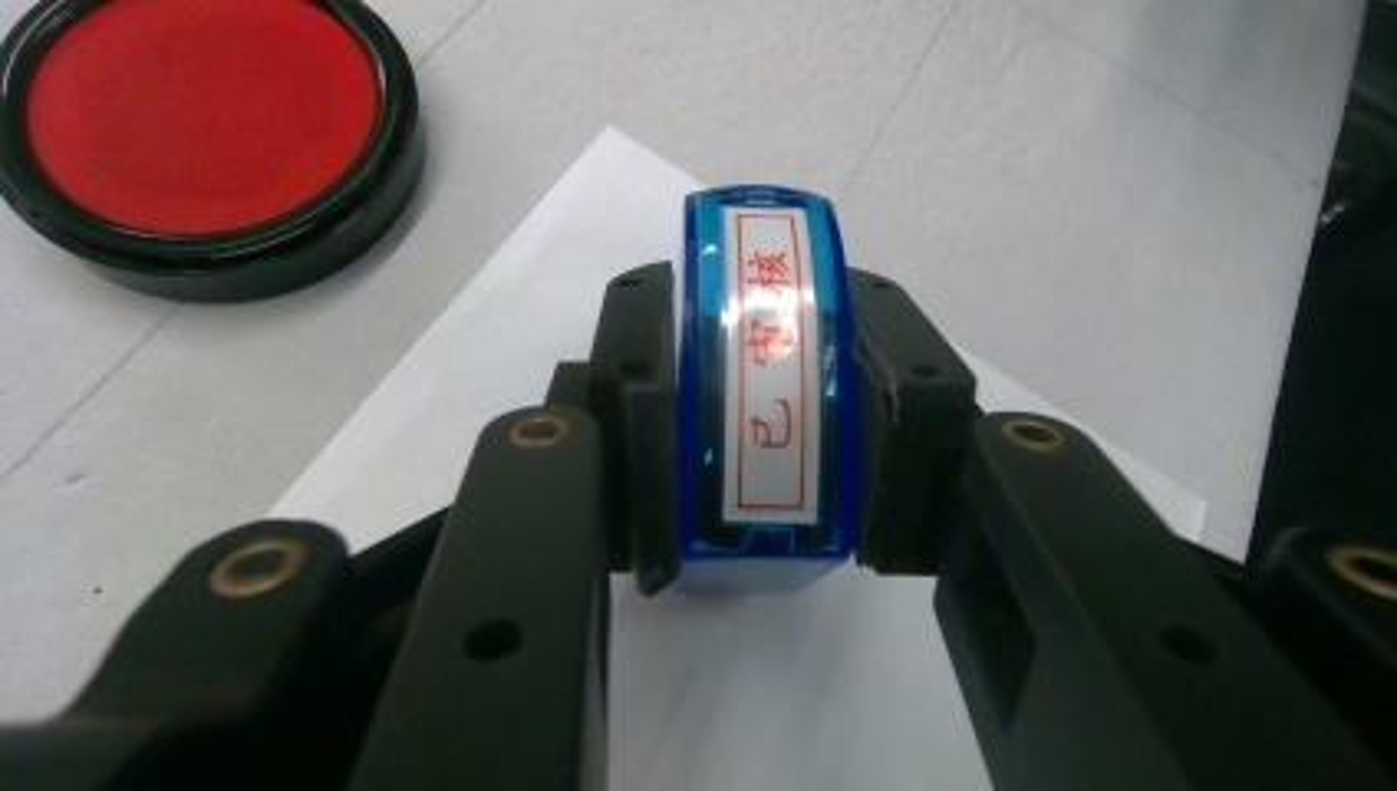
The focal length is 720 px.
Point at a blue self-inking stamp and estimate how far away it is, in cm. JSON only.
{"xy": [769, 383], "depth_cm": 9.5}
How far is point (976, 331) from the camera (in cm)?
15.0
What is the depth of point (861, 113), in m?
0.165
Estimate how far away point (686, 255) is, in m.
0.104
